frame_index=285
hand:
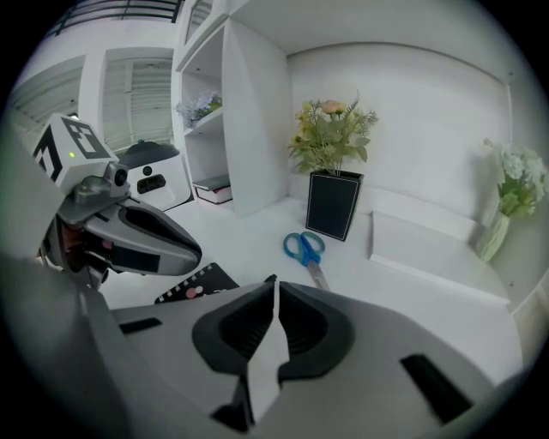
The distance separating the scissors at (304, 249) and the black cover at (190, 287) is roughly 17.5 cm.
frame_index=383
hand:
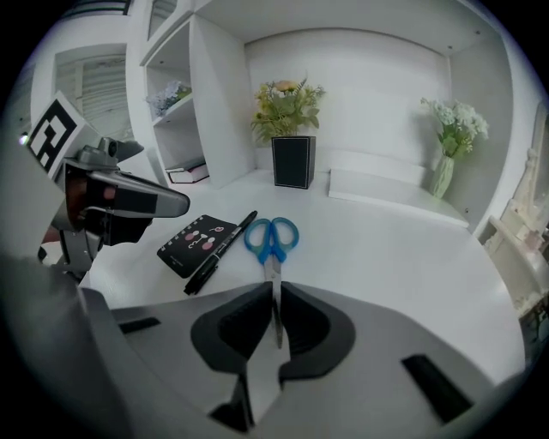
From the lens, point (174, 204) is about 11.4 cm away.
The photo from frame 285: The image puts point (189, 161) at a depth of 38.8 cm.
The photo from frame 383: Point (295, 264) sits 13.8 cm from the camera.
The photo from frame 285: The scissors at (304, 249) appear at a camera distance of 20.7 cm.
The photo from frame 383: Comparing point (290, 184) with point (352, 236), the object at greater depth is point (290, 184).
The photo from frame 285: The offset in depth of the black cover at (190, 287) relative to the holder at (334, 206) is -7.9 cm.
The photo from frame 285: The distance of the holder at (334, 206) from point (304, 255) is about 10.2 cm.
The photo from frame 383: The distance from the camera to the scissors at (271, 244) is 16.2 cm.
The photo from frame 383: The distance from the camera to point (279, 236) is 17.4 cm.
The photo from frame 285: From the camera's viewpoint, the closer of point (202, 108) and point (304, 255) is point (304, 255).
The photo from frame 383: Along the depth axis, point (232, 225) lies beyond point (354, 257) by 5.0 cm.
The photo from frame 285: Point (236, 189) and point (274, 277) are 21.3 cm apart.
